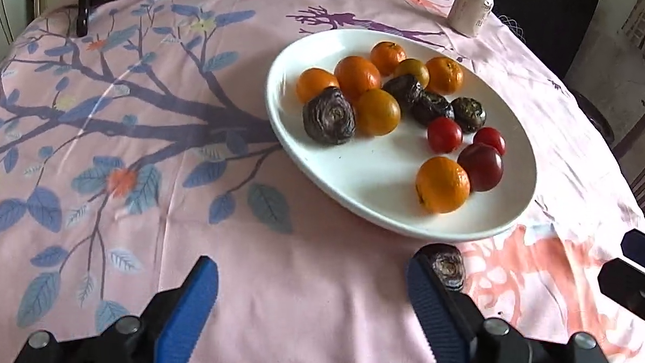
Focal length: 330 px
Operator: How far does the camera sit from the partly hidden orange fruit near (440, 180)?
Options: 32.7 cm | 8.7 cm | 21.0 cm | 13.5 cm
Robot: 21.0 cm
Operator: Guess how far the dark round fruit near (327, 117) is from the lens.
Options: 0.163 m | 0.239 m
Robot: 0.239 m
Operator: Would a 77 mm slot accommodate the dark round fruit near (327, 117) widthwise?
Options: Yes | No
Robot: Yes
